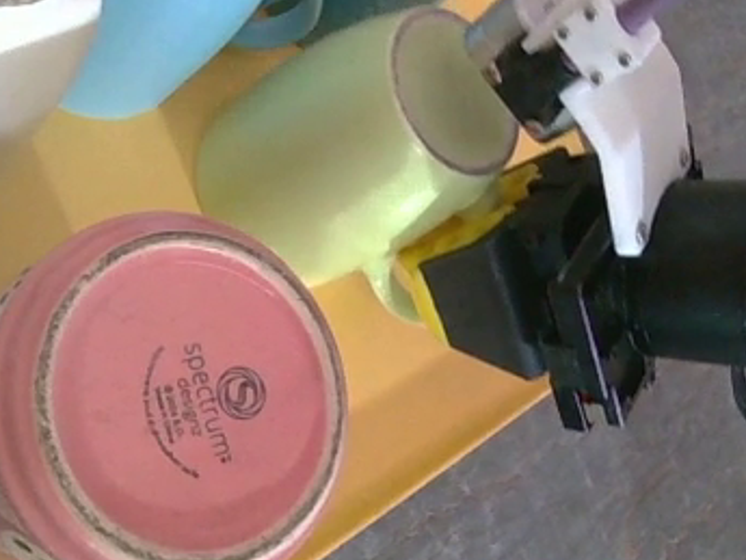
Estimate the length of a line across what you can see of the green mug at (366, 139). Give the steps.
Physical size ≈ 8.3 cm
Edge pixels: (266, 78), (473, 204)
Apparent size = √((473 − 266)² + (204 − 78)²) = 242 px
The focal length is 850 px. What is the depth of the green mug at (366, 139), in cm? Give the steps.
Depth = focal length × physical size / apparent size = 850 × 8.3 / 242 = 29.2 cm
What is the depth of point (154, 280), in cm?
18.1
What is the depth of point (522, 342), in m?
0.286
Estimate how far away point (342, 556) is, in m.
0.342
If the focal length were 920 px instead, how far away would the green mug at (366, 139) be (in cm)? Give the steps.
Depth = focal length × physical size / apparent size = 920 × 8.3 / 242 = 31.6 cm
